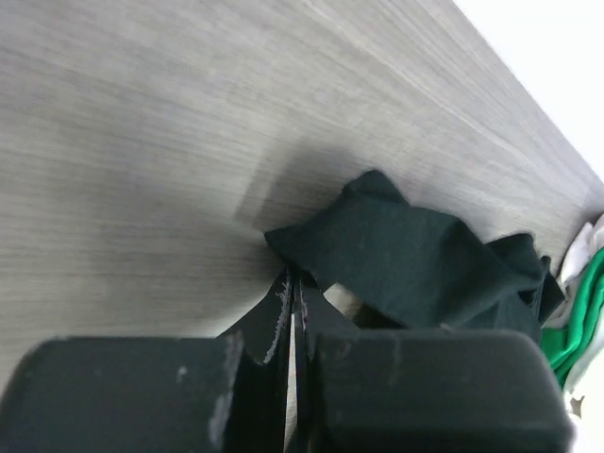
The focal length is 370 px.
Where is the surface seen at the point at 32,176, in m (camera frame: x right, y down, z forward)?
(-0.067, -0.013, 0.091)

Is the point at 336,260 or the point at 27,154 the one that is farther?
the point at 336,260

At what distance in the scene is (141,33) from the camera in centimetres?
9.7

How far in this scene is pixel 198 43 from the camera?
0.107m

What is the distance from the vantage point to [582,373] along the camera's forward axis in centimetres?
38.1

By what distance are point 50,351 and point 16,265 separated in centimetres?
8.0

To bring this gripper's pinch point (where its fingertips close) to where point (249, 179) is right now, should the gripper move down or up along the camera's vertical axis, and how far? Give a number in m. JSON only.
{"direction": "up", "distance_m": 0.035}

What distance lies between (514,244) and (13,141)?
23.1cm

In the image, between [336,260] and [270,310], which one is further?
[336,260]

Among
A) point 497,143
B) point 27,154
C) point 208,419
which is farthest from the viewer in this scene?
point 497,143

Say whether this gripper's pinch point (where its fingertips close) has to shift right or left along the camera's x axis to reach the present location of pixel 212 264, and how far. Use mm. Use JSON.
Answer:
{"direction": "left", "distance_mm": 28}

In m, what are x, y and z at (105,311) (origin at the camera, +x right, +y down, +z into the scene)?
(-0.060, 0.025, 0.112)

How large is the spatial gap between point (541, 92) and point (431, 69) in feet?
0.438

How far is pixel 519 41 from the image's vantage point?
211 millimetres

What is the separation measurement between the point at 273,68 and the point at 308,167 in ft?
0.126

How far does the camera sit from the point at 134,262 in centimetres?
11.3

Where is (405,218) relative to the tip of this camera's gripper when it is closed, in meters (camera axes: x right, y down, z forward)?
(0.049, -0.023, 0.016)

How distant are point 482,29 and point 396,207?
112 mm

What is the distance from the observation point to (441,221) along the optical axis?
18.0 centimetres

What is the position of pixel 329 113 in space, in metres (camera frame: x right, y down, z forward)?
(0.010, -0.045, 0.144)

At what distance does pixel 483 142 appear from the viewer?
0.223 m

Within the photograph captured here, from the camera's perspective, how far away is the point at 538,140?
272 millimetres

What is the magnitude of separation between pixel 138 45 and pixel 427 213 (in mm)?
134

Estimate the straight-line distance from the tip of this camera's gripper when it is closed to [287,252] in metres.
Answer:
0.017

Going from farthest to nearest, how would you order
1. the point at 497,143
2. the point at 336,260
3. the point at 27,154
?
the point at 497,143 → the point at 336,260 → the point at 27,154

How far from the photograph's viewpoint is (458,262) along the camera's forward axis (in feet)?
0.611

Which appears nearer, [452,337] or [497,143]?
[452,337]
